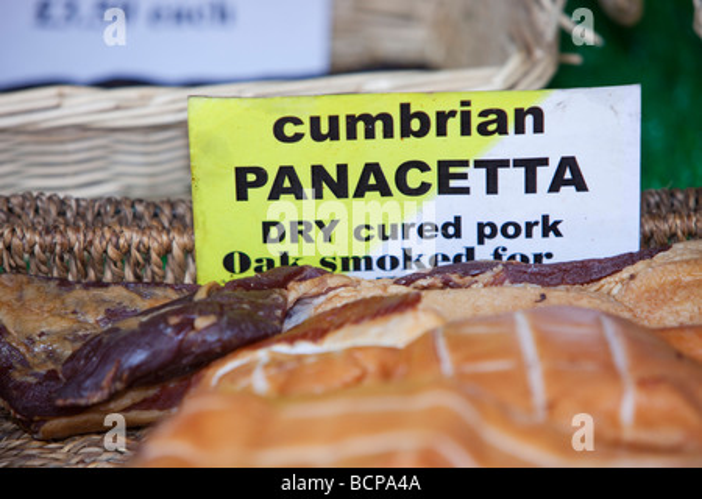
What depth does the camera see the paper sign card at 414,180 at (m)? 0.456 meters.
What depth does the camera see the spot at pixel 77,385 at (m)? 0.371 meters.
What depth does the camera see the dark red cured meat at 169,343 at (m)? 0.374 meters.
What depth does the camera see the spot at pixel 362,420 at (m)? 0.307 meters.
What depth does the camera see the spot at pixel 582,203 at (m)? 0.456 meters.
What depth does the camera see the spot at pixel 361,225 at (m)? 0.457 meters.
